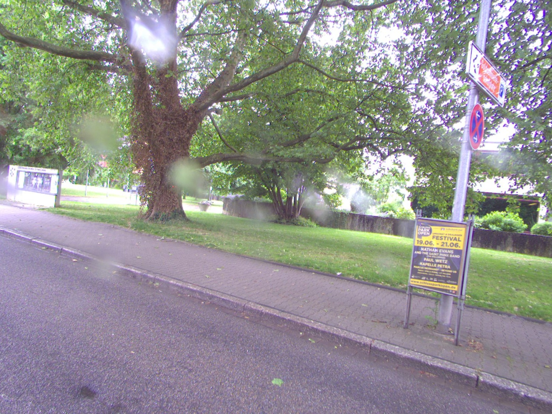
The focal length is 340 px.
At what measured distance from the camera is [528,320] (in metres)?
5.78

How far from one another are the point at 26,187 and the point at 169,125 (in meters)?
9.99

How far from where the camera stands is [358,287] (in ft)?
22.6

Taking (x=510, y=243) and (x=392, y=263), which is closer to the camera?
(x=392, y=263)

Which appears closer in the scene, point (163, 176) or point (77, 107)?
point (163, 176)

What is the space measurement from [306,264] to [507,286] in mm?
4660

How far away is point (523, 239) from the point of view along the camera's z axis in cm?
2182

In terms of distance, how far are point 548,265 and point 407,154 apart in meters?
7.10

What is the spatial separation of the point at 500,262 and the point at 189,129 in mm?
13242

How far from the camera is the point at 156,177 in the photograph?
42.1ft

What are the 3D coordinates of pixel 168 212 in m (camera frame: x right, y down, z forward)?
(-4.25, 0.20, 13.39)

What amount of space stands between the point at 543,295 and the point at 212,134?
19.5 metres

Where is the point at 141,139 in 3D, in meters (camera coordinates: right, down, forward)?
(-4.68, -2.25, 11.83)

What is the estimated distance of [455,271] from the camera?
433cm

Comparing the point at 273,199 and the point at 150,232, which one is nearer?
the point at 150,232

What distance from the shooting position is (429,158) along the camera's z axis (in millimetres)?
13324

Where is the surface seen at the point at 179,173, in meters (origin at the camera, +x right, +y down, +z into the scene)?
(-3.82, -1.29, 13.53)

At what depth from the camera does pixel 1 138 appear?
2731 centimetres

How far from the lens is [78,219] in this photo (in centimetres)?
1301

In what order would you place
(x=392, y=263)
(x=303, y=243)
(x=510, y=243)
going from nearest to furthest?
(x=392, y=263)
(x=303, y=243)
(x=510, y=243)

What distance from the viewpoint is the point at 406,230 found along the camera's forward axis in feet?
80.5

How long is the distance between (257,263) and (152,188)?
6587mm

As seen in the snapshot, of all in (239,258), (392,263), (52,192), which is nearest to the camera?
(239,258)
